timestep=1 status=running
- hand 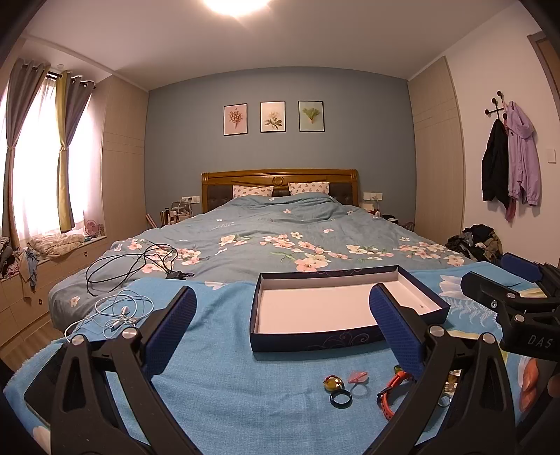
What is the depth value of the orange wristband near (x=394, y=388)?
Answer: 15.2 cm
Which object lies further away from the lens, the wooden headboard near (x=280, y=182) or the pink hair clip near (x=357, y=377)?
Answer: the wooden headboard
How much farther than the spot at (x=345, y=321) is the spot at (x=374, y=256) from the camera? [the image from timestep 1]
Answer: 53.2 cm
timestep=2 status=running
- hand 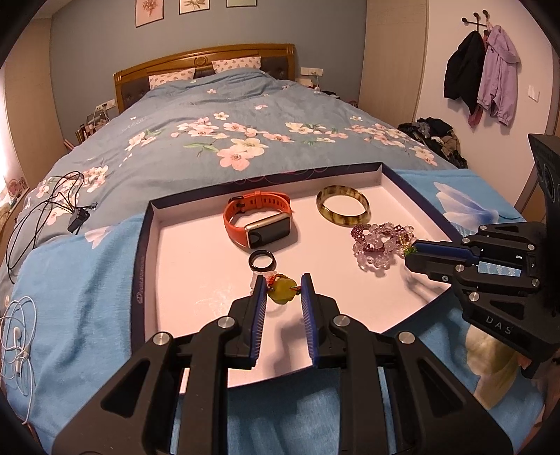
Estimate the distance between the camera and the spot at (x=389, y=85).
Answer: 164.8 cm
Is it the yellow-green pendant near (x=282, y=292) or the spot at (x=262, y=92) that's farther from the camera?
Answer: the spot at (x=262, y=92)
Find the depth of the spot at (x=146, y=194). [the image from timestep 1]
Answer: 250.7 cm
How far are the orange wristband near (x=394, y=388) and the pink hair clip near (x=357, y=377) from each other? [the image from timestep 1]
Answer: 4.5 cm
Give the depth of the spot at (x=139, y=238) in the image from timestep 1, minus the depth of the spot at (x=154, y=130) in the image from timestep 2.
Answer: 44.5 cm
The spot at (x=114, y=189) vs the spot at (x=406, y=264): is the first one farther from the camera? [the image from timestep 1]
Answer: yes
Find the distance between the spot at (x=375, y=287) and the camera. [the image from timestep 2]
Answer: 16.5 cm
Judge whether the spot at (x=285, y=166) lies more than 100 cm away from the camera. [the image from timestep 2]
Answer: no
